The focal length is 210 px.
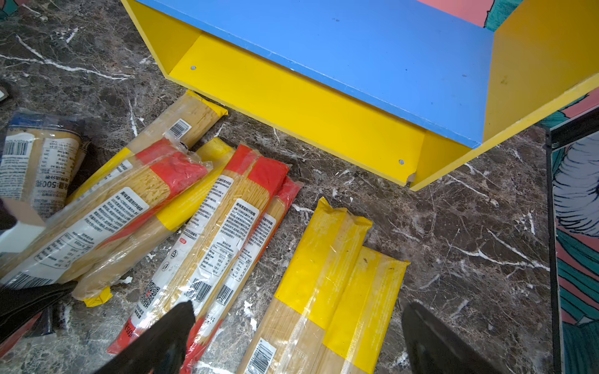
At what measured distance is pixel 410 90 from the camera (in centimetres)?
26.3

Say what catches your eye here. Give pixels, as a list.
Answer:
- blue-ended pack (39, 161)

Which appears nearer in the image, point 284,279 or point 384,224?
point 284,279

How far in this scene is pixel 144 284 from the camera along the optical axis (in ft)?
0.957

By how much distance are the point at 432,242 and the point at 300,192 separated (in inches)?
9.30

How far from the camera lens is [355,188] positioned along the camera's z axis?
0.372 meters

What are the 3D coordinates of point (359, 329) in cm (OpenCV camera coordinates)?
(8.3, 16.9, 27.5)

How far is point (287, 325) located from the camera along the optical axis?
0.889 ft

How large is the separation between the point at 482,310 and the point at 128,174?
0.537m

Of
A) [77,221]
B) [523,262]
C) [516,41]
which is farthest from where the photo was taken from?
[523,262]

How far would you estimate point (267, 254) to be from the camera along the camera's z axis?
0.322 meters

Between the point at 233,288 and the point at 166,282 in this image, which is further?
the point at 233,288

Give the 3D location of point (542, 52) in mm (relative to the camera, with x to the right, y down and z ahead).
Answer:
(255, -135, 218)

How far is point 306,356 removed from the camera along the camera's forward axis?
0.257 metres

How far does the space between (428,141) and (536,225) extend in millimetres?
247

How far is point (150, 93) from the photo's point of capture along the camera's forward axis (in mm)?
386

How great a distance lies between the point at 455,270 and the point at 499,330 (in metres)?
0.097

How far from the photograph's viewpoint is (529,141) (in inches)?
17.60
